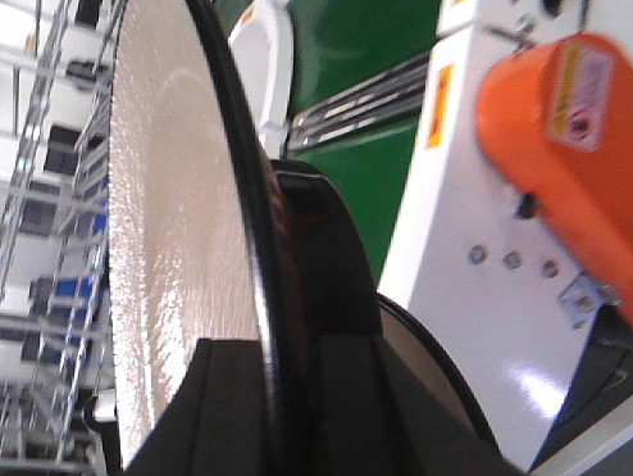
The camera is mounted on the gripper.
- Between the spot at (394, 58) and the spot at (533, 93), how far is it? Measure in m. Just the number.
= 0.291
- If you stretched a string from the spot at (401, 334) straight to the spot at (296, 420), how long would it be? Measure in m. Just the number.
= 0.196
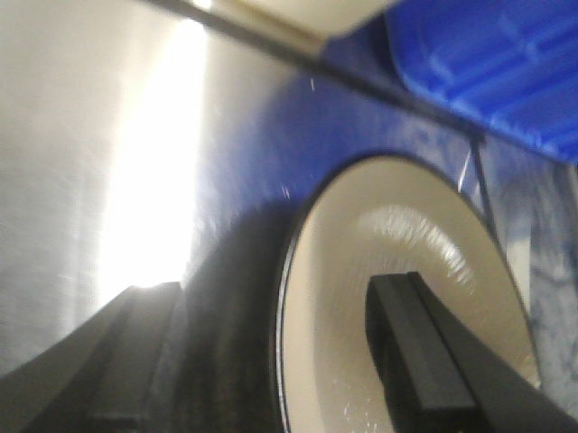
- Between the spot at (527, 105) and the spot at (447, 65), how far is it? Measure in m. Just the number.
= 0.133
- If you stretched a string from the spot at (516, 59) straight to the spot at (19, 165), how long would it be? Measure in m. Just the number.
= 0.339
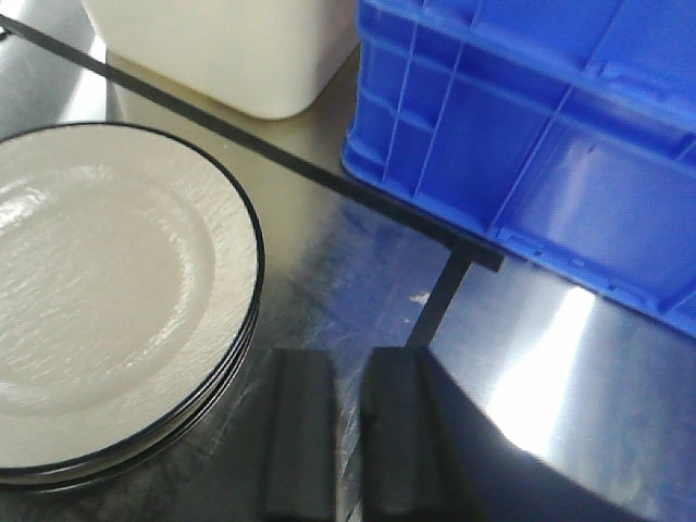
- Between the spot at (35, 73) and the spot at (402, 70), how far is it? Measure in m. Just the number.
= 0.353
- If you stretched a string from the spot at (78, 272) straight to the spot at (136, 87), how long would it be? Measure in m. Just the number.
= 0.221
